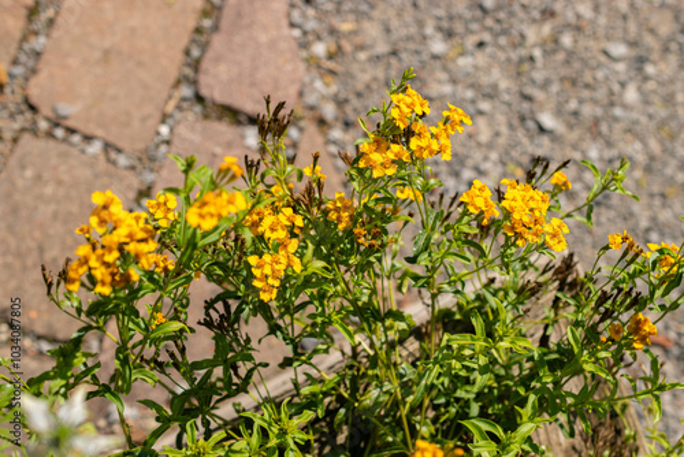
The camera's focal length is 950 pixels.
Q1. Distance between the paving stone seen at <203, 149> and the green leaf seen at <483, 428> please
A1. 59.5 cm

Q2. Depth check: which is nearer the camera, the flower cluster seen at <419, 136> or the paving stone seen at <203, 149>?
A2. the flower cluster

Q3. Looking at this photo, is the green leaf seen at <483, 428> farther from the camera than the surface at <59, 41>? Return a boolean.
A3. false

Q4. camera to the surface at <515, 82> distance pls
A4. 126.0 cm

